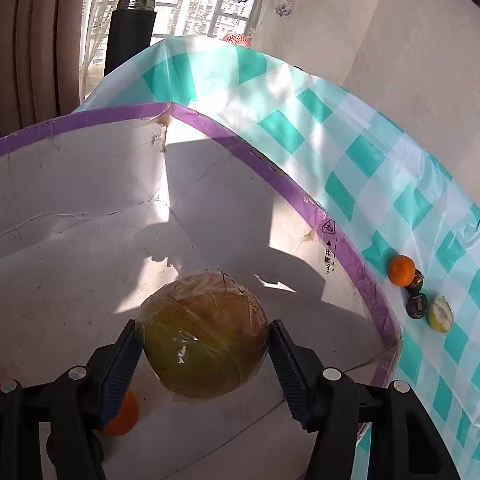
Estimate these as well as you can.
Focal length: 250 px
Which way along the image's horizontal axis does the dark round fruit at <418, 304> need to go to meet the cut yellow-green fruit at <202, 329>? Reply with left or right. Left.
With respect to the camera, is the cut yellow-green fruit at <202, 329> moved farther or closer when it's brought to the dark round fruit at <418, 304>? Farther.
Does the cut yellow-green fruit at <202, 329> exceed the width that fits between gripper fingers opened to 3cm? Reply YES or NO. YES.
